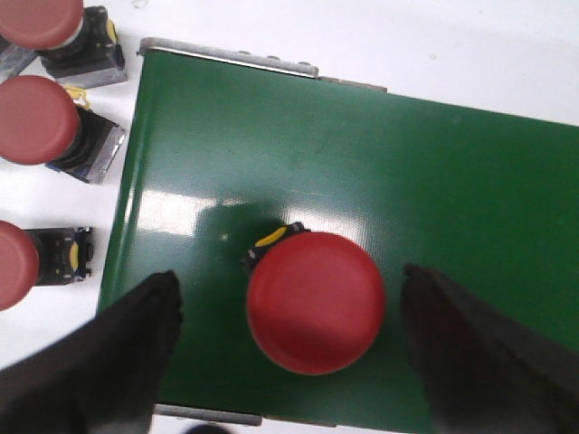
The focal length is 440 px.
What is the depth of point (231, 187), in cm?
19.5
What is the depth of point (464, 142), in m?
0.204
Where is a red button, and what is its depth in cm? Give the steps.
Position in the image: (317, 296)
Opposite edges: (316, 232), (316, 373)
Size in the image = 373 - 232 = 141 px
Real size ≈ 4.0 cm
Distance = focal length · real size / size in the image = 440 · 4.0 / 141 = 12.5 cm
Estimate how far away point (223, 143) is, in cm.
19.5
